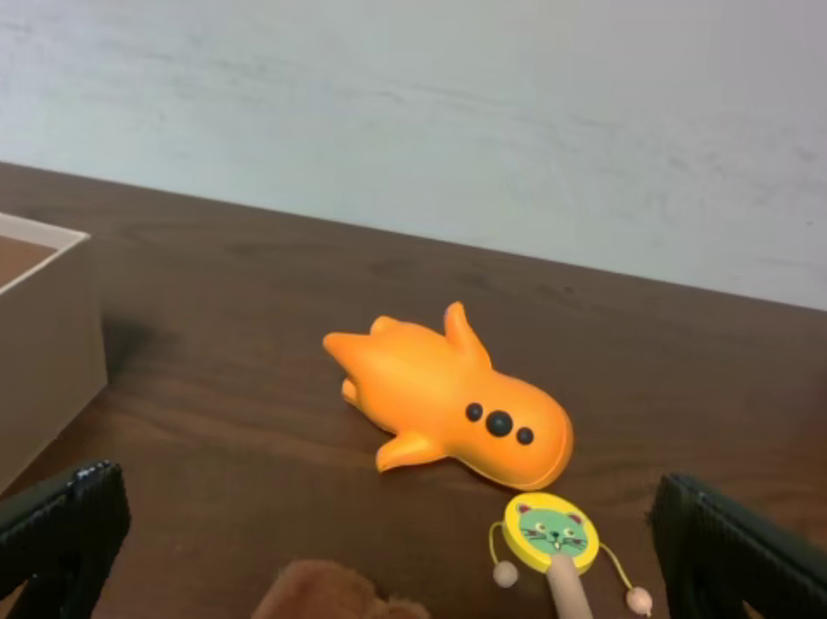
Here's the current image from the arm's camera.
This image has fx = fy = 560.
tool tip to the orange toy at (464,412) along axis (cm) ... 18
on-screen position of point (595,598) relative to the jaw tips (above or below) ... below
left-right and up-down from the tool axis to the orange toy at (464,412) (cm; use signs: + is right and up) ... [4, -11]
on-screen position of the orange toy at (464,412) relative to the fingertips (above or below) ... above
